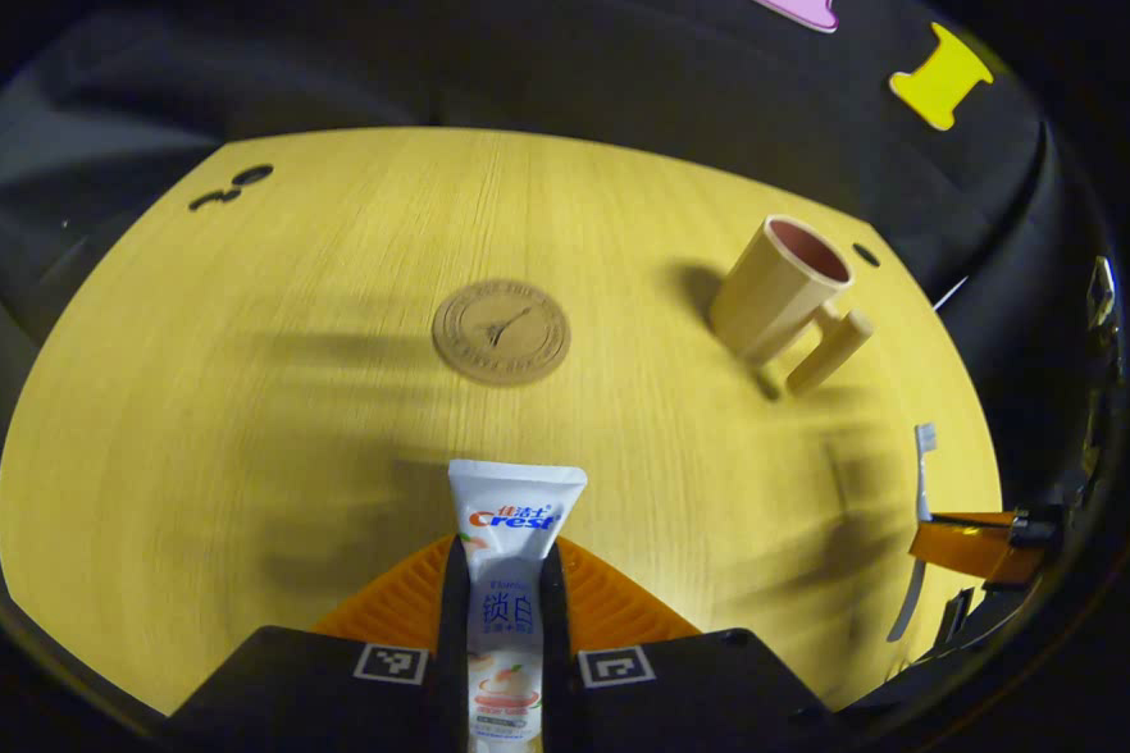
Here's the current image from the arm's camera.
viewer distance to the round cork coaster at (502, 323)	271 millimetres
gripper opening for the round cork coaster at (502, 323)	90 millimetres
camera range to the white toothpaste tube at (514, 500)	117 millimetres
